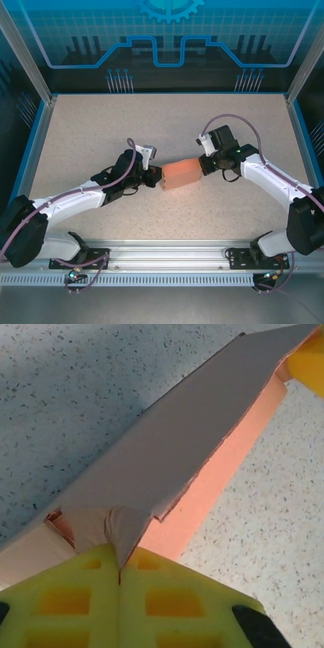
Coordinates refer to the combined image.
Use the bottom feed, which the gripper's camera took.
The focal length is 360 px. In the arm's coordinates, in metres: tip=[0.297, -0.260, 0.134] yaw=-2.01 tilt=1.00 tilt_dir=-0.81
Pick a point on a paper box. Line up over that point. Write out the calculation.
Paper box: pixel (124, 531)
Going straight down, the gripper lands at: (9, 579)
Offset right in the picture ≈ -0.003 m
Offset up in the picture ≈ 0.007 m
Picture right, in the arm's axes = (cos(yaw), sin(yaw)) = (cos(-2.01), sin(-2.01)) = (-0.425, -0.905)
Picture up, in the arm's axes = (-sin(yaw), cos(yaw)) = (0.905, -0.425)
Move = offset right × picture right + offset up × picture up = -0.003 × (-0.425, -0.905) + 0.007 × (0.905, -0.425) = (0.008, 0.000) m
Target = tip + move = (0.297, -0.260) + (0.008, 0.000) = (0.305, -0.260) m
Length of the move = √(0.008² + 0.000²) = 0.008 m
Lined up already (within 0.02 m)? 0.008 < 0.02, so yes
